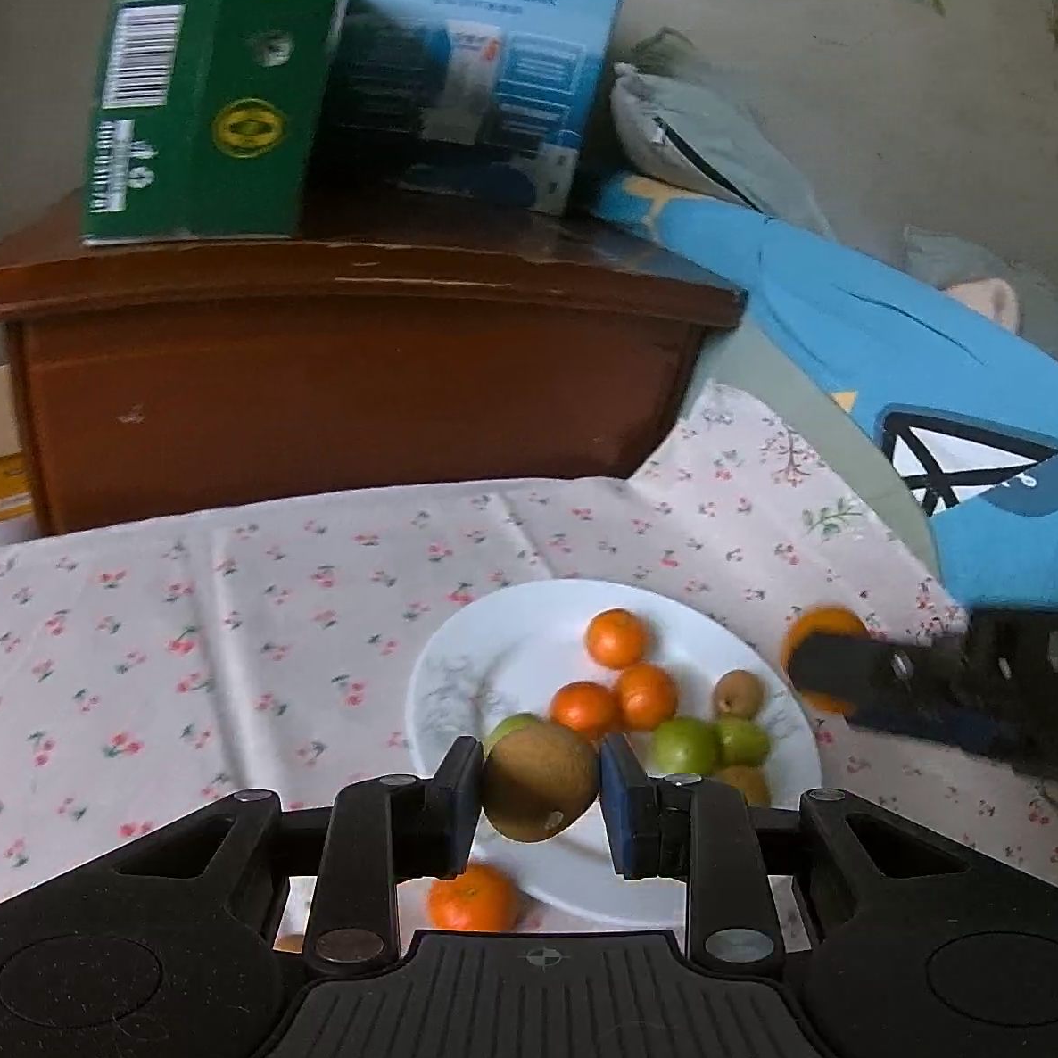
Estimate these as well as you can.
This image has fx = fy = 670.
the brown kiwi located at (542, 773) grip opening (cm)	2.7
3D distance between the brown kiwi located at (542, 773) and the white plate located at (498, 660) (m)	0.191
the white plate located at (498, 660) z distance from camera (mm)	327
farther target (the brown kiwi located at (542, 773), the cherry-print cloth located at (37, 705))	cherry-print cloth
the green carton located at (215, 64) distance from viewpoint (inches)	7.9
